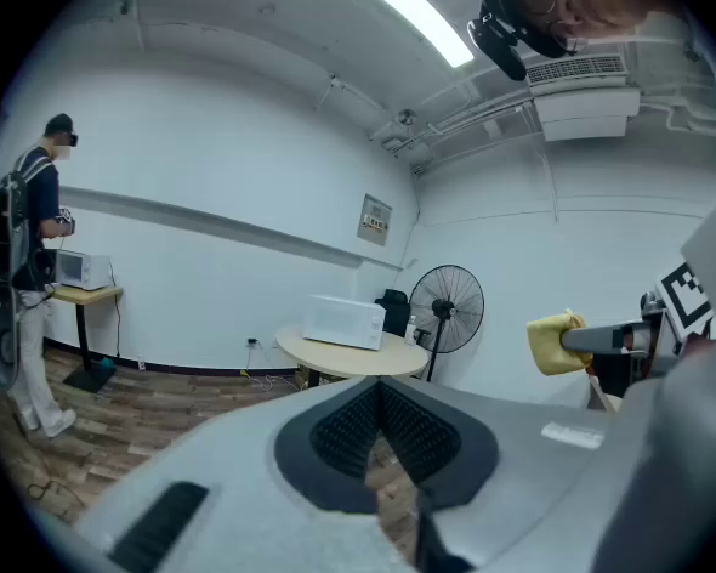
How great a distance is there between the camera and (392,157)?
2.205 m

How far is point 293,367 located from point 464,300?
1.893m

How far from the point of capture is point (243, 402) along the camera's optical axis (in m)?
1.270

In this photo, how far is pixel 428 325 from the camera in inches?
63.13

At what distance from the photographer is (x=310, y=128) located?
1585mm

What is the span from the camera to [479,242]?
5.652 ft

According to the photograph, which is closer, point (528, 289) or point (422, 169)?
point (528, 289)

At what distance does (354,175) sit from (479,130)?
169.7 centimetres

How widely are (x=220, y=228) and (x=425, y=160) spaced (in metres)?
2.662

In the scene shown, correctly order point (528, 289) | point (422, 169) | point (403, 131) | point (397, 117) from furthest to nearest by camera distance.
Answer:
point (422, 169)
point (403, 131)
point (397, 117)
point (528, 289)

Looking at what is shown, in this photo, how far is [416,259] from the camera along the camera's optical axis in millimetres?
2415

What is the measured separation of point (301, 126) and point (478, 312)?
2.460 meters

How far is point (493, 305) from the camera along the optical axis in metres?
1.523

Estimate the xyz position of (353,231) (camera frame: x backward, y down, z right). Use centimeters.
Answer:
(-202.6, -62.6, -5.2)

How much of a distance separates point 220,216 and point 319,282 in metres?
1.160

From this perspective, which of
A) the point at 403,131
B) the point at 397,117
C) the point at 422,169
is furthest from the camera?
the point at 422,169

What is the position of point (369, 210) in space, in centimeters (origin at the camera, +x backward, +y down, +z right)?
(-214.9, -93.3, 13.2)

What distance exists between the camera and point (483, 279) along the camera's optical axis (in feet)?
5.385

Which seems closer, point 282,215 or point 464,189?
point 282,215

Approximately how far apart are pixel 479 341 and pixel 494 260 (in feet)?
2.791

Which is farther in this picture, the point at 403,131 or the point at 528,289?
the point at 403,131

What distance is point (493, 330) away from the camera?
4.841ft

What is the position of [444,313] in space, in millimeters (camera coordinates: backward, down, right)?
(-1482, 241, 755)
